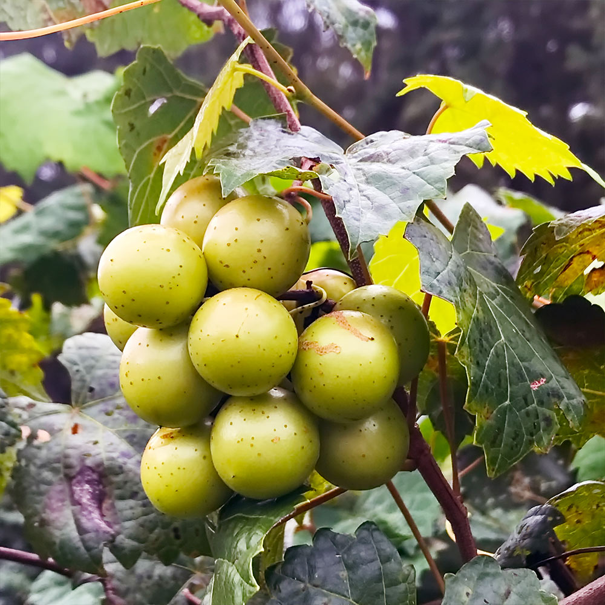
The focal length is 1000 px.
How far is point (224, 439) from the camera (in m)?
0.224
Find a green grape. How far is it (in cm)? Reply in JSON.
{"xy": [243, 341], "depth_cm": 21.8}
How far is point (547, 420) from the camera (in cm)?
23.8
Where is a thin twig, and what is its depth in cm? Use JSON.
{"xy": [448, 410], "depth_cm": 27.1}
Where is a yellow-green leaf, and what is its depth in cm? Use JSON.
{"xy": [202, 122], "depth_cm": 24.0}
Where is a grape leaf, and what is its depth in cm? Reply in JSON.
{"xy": [356, 170], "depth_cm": 23.1}
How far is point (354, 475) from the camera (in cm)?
23.5
